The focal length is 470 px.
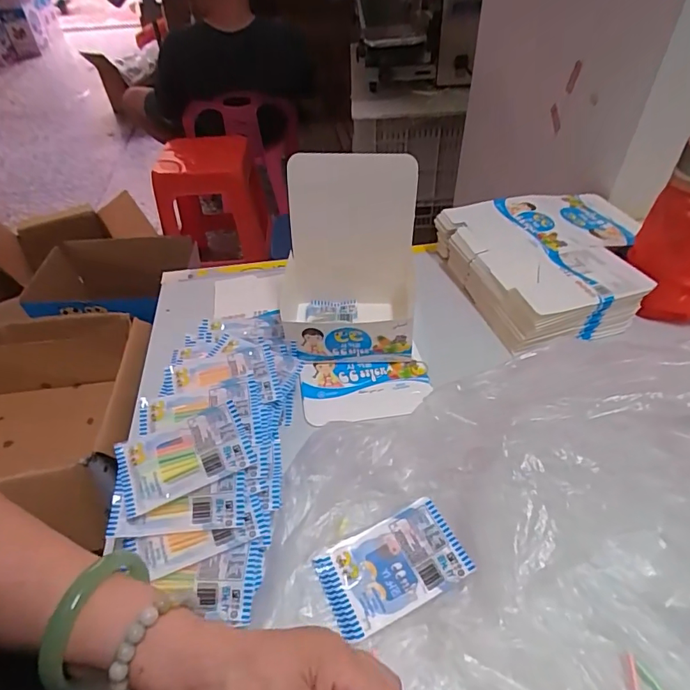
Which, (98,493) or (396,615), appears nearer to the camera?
(396,615)

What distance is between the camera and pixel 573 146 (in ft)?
4.85

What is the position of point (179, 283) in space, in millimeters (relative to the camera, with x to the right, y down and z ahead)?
(-243, -90, 686)

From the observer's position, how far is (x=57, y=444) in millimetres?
766

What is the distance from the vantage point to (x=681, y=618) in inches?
13.09

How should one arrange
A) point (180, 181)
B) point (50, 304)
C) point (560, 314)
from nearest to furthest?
point (560, 314) → point (50, 304) → point (180, 181)

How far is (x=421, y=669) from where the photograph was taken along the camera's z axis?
32.6cm

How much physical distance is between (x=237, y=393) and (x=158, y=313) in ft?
1.11

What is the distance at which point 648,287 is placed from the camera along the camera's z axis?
20.56 inches

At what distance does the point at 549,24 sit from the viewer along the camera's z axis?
113.3cm

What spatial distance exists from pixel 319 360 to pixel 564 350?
262 mm

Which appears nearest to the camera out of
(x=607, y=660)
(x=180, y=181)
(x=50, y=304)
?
(x=607, y=660)

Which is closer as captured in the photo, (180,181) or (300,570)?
(300,570)

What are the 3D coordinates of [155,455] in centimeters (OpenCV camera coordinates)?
(-15.6, 9.1, 38.4)

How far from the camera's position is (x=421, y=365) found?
1.752ft

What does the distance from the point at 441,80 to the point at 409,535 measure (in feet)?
4.45

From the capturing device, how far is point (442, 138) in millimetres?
1361

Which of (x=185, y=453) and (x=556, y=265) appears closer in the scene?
(x=185, y=453)

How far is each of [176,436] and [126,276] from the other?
34.23 inches

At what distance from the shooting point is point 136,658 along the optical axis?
0.24m

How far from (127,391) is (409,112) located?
1.02m

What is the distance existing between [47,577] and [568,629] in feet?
1.15

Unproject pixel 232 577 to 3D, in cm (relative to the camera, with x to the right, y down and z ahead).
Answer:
(-8.4, 17.4, 34.9)
